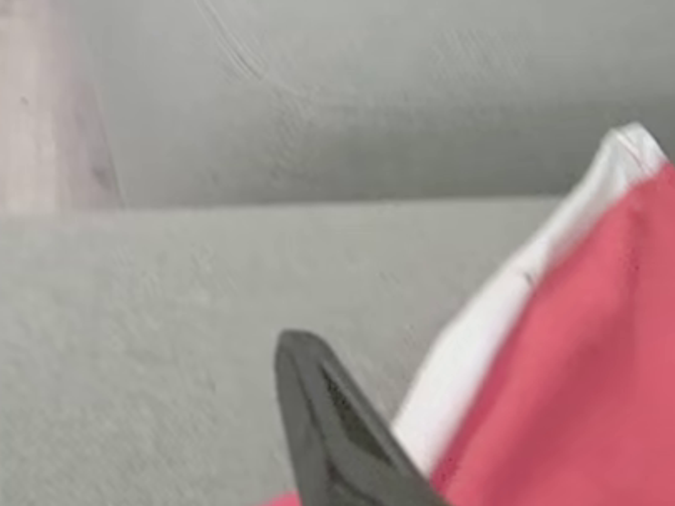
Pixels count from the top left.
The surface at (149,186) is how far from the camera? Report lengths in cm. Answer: about 61.8 cm
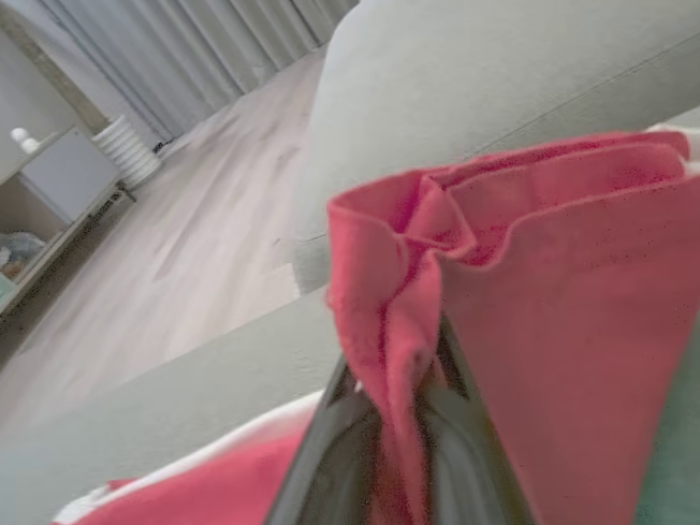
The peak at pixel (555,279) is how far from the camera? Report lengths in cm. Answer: about 14.4 cm
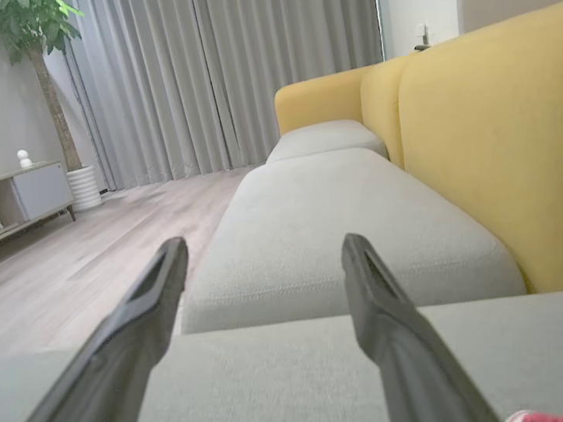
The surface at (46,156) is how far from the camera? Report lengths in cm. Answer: about 313.5 cm
